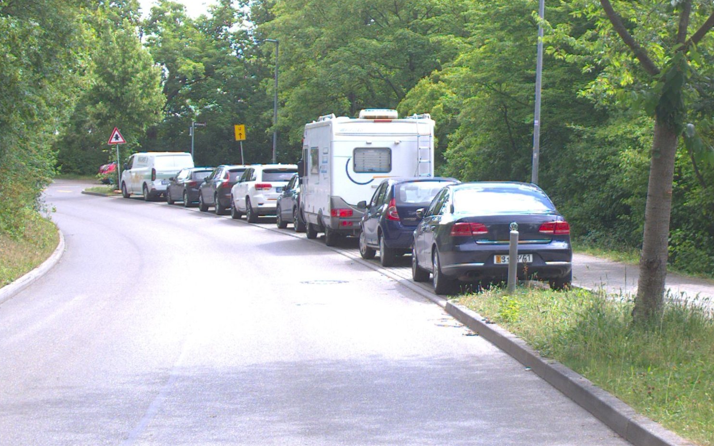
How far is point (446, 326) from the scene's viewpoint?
17.5m

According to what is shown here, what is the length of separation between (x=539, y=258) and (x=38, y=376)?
8.89 meters

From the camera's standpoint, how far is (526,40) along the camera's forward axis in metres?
40.7

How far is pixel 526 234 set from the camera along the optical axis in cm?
1899

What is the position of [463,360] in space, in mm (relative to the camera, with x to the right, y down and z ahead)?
(936, 1192, 14383)

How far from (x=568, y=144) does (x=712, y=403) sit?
87.5ft

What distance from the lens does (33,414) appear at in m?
11.1

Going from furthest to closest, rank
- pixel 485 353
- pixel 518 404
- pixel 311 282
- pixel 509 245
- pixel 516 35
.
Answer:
pixel 516 35 → pixel 311 282 → pixel 509 245 → pixel 485 353 → pixel 518 404

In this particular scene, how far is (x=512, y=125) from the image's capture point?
141 feet

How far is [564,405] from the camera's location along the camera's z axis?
11436mm

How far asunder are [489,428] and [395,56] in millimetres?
55259

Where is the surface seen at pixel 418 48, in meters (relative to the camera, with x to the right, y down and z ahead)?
(2.17, -6.13, 58.02)

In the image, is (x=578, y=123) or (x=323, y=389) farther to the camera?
(x=578, y=123)

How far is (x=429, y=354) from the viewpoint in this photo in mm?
14881

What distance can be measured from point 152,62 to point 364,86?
15.9 metres

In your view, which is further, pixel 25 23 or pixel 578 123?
pixel 578 123

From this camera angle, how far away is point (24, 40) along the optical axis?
27225mm

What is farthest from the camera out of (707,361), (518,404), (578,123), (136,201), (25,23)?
(136,201)

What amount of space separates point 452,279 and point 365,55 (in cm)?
3731

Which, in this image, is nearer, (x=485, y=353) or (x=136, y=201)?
(x=485, y=353)

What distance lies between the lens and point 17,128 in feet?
111

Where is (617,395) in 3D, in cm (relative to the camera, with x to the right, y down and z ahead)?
(173, 114, 1089)

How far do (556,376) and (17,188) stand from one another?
25.3 meters
